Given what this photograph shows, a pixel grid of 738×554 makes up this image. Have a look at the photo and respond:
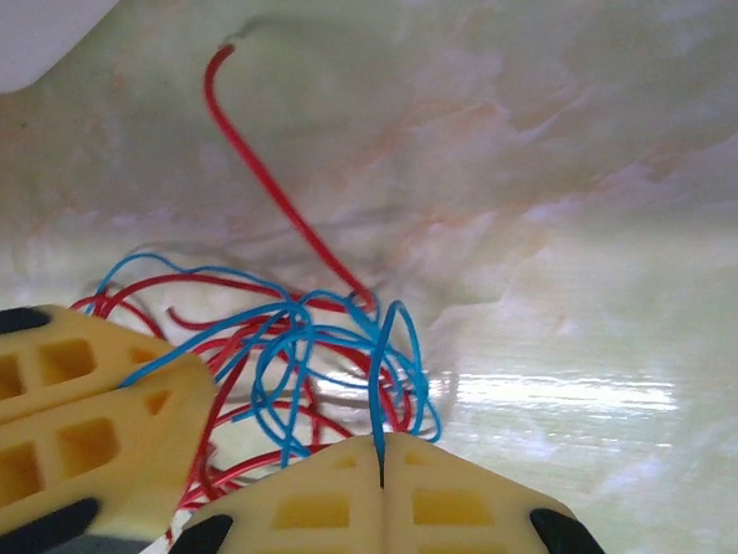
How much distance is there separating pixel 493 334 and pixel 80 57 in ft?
0.662

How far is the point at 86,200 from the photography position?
0.220 m

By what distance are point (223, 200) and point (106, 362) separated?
0.316 ft

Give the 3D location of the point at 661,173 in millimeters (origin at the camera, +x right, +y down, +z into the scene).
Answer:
(80, -28, 130)

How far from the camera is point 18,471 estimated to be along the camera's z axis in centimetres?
9.1

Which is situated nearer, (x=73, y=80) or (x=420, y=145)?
(x=420, y=145)

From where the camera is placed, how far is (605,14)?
0.413 feet

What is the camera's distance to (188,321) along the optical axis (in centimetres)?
21.3

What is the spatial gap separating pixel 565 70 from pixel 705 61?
3.3 centimetres

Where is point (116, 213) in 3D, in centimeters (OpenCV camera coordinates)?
(-11.3, -2.9, 21.5)

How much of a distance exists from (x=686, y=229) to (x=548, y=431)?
0.076m

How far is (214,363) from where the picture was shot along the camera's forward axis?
0.646 ft

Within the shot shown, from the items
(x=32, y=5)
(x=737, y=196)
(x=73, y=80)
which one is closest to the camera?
(x=737, y=196)

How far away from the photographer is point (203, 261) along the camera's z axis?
0.661 feet

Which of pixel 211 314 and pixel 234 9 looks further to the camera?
pixel 211 314

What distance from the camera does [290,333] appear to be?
0.185 metres

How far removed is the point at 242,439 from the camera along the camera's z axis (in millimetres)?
216
